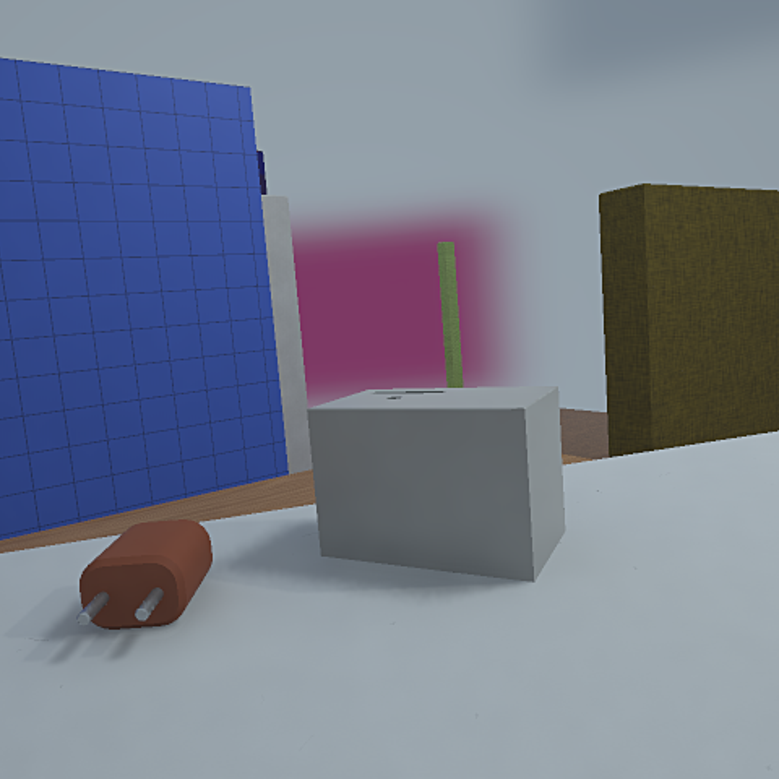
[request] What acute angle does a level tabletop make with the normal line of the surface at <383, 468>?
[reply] 0 deg
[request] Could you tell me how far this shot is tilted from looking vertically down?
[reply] 83 deg
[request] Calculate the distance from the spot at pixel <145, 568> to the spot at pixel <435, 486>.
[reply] 110 mm
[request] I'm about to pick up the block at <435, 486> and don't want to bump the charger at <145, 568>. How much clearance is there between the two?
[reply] 46 mm
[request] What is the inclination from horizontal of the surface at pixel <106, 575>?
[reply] 89 deg
